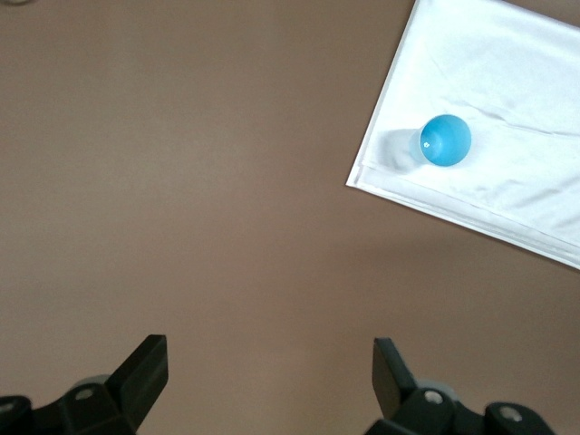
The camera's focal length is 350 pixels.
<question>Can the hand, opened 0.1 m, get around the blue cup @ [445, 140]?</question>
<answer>Yes</answer>
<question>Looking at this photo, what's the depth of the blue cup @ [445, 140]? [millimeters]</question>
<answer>Approximately 541 mm</answer>
